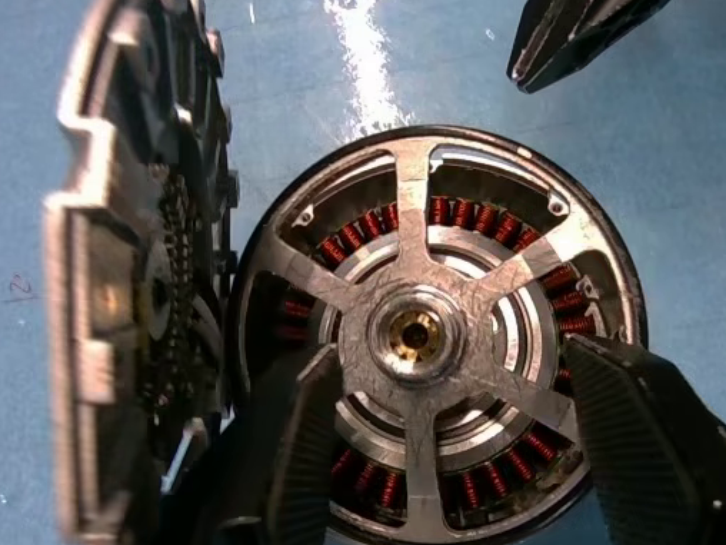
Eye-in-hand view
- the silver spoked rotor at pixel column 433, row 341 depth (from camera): 0.12m
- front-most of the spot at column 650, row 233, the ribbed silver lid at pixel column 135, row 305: The ribbed silver lid at pixel column 135, row 305
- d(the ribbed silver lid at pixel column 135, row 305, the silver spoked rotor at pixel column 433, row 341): 0.06m
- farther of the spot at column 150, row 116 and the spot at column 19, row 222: The spot at column 19, row 222
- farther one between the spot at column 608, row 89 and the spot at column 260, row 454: The spot at column 608, row 89
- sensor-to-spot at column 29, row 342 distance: 0.19m
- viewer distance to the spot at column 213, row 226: 0.11m
